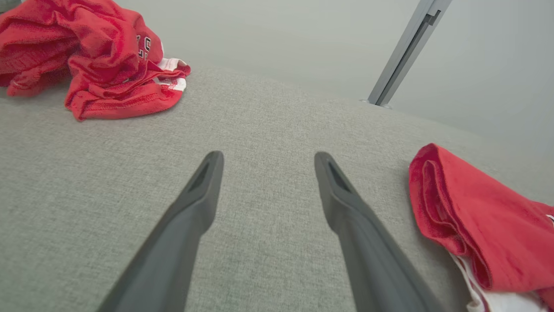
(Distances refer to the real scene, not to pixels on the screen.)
Input: Measure the point at (81, 71) to the point at (520, 128), straight line. Tell me briefly.
Output: Straight line: 1035 millimetres.
Input: Tell me which of the point at (528, 172) and the point at (434, 272) is more distant from the lens. Answer in a sentence.
Output: The point at (528, 172), it's more distant.
Input: Which sits in front relative to the camera, the point at (403, 197) or the point at (473, 96)? Tell me briefly.
Output: The point at (403, 197), it seems.
Input: Compare the depth of the point at (503, 150) and the point at (520, 128); which is closer to the camera? Tell me briefly.
Output: Looks like the point at (503, 150).
Input: How far back from the lens is the point at (81, 71)? Answer in a sentence.
Output: The depth is 219 millimetres.
Input: What is the Euclidean distance between the point at (473, 96) and the point at (434, 272)? Tell me briefly.
Output: Roughly 684 millimetres in a straight line.
